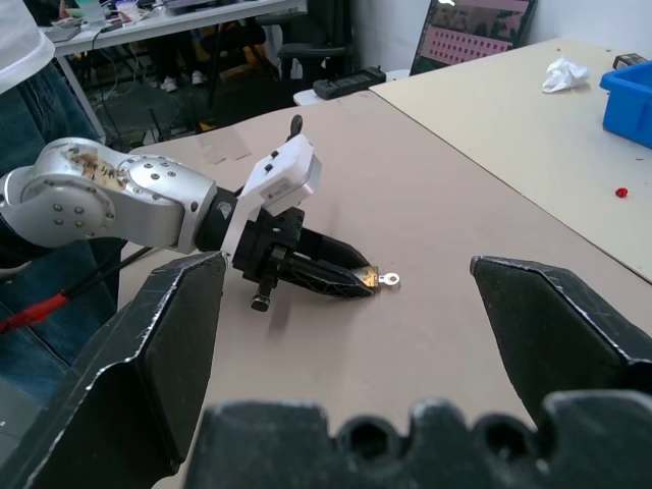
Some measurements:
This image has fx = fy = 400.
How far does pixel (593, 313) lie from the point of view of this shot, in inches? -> 2.6 inches
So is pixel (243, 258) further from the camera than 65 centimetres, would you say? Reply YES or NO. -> NO
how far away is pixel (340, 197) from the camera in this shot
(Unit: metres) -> 0.428 metres
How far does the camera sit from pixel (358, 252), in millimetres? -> 339 millimetres
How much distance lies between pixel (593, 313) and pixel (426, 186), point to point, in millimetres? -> 373 millimetres
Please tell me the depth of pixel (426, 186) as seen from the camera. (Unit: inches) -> 16.8 inches
